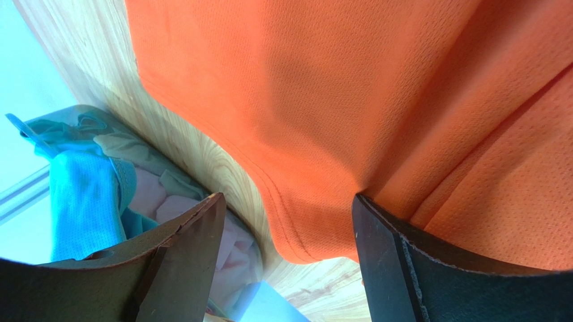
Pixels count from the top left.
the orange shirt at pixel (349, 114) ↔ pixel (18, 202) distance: 0.574 meters
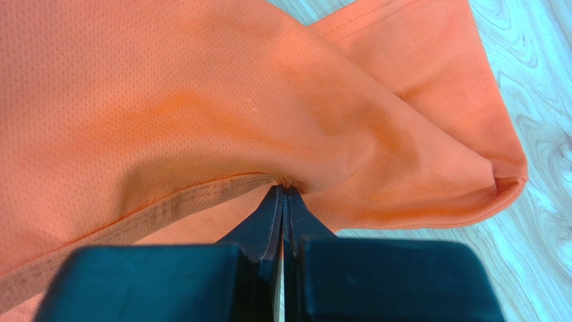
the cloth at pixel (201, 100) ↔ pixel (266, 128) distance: 0.032 meters
